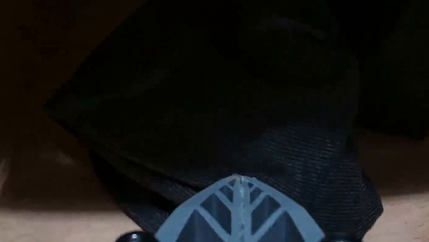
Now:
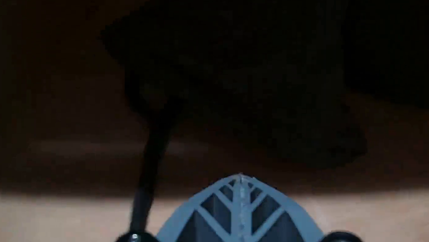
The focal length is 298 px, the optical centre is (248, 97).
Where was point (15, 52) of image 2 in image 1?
[21, 56]
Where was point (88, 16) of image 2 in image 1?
[85, 8]
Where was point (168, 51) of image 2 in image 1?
[188, 65]
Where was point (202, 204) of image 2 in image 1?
on the gripper
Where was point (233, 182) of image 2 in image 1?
on the gripper
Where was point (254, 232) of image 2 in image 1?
on the gripper
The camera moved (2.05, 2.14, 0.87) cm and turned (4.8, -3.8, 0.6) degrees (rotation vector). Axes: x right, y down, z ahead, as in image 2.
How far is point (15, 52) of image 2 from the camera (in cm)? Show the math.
Same point in image 1: (21, 56)
Lens distortion: too large to triangulate
Estimated depth ≈ 19.1 cm
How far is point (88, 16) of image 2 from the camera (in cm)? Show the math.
Same point in image 1: (85, 8)
Lens distortion: too large to triangulate
Estimated depth ≈ 31.4 cm
